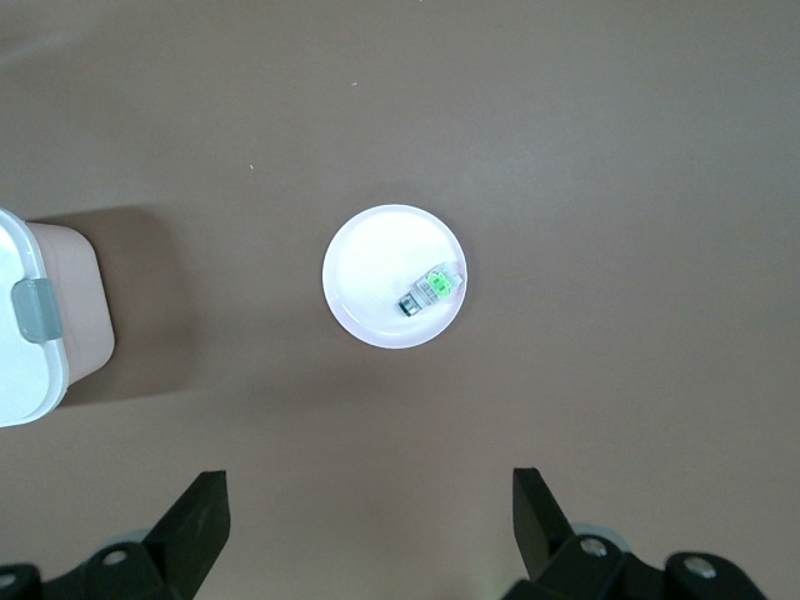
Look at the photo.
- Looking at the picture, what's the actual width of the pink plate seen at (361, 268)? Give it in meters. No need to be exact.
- 0.19m.
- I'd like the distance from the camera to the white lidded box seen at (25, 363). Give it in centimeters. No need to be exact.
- 50cm.
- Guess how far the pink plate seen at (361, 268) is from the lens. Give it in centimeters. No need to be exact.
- 62cm.
